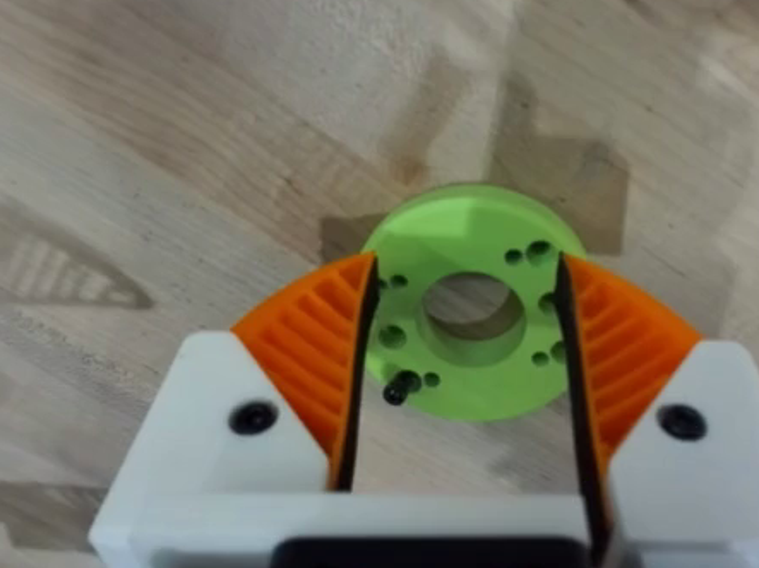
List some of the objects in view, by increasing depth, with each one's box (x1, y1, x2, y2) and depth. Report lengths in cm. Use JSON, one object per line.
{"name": "black screw", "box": [656, 404, 708, 441], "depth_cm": 9.6}
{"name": "black screw", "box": [228, 400, 278, 435], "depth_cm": 9.8}
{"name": "black screw", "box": [382, 370, 421, 405], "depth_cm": 23.2}

